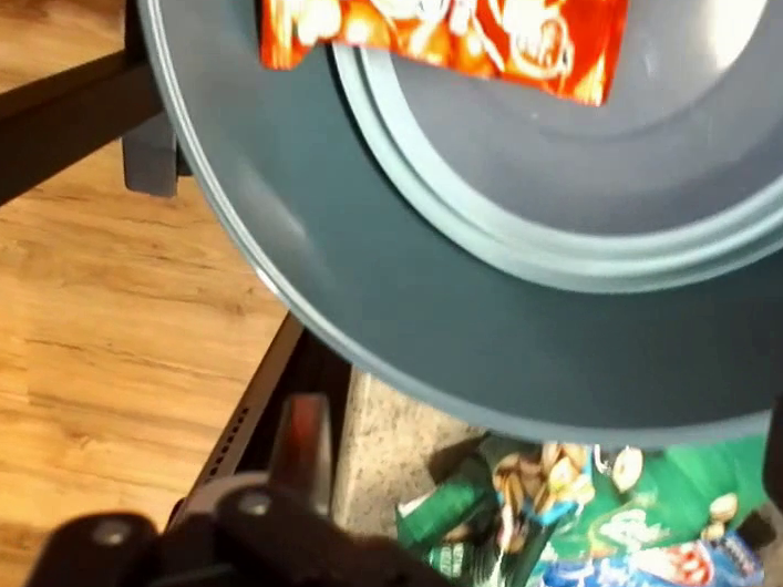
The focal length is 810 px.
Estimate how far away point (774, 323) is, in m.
0.284
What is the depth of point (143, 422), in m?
1.553
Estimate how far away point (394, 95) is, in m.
0.322
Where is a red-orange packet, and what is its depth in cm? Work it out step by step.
Position in the image: (498, 12)
Edges: (261, 26), (622, 26)
Size in pixels = 622 − 261 = 361 px
Real size ≈ 13.1 cm
Distance = focal length × real size ÷ size in pixels = 810 × 13.1 ÷ 361 = 29.4 cm
